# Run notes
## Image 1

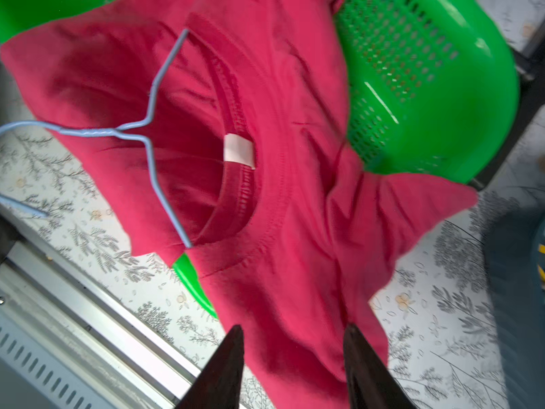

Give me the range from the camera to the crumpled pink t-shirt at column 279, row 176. 17.8 centimeters
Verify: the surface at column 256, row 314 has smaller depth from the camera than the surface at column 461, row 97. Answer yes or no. Yes
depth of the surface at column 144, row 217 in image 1 15.8 centimeters
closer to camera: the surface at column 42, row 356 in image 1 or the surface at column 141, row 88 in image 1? The surface at column 141, row 88 in image 1
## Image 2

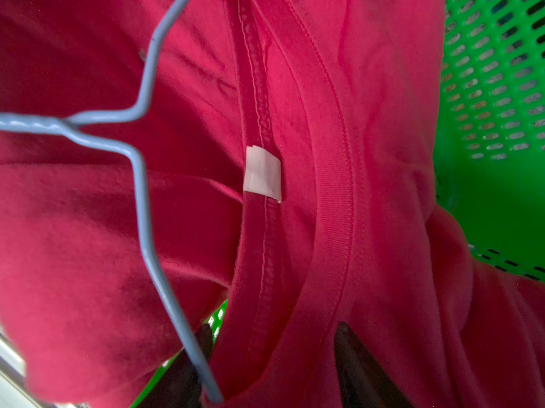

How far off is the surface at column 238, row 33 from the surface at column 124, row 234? 8.8 centimeters
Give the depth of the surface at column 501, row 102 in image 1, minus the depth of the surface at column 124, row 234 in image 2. 5.9 centimeters
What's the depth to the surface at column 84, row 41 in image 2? 9.0 centimeters
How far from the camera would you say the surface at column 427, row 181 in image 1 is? 14.5 centimeters
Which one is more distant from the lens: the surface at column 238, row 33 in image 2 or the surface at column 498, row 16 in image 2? The surface at column 498, row 16 in image 2
